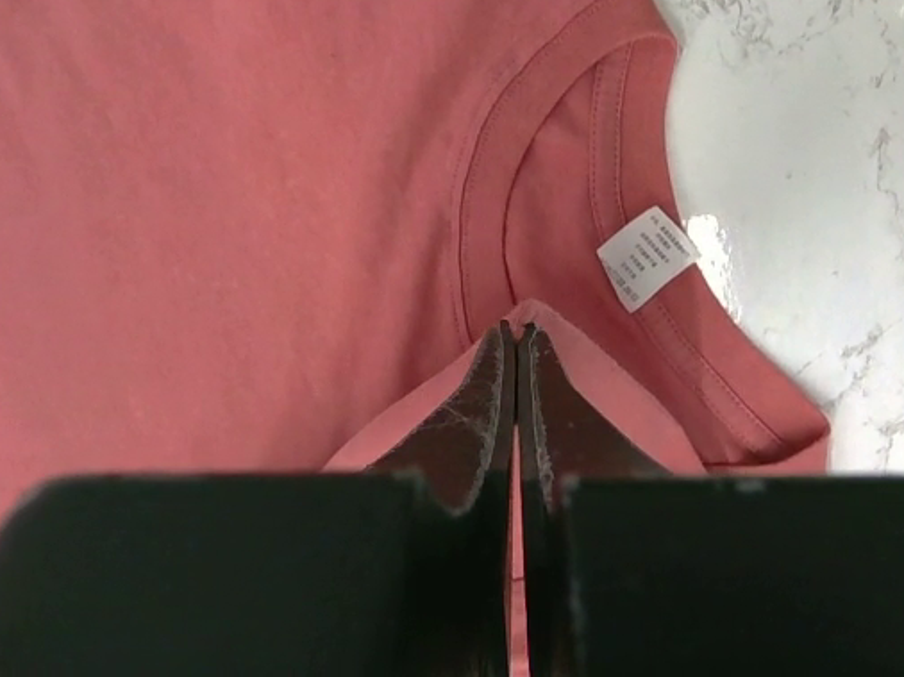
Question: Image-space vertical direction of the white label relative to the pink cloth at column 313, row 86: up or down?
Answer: Down.

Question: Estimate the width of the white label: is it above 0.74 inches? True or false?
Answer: True.

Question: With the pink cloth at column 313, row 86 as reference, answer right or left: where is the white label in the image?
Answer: Right.

